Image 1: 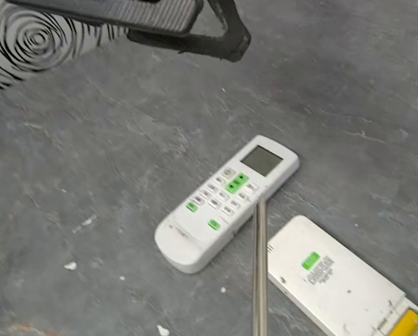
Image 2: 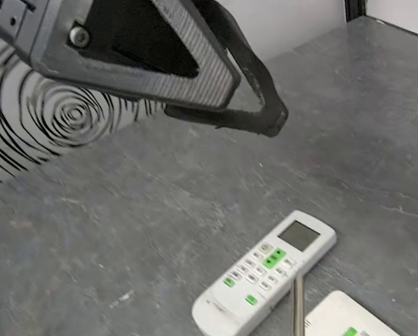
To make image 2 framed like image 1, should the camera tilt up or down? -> down
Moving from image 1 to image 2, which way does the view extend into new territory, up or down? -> up
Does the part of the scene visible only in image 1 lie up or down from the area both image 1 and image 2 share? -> down
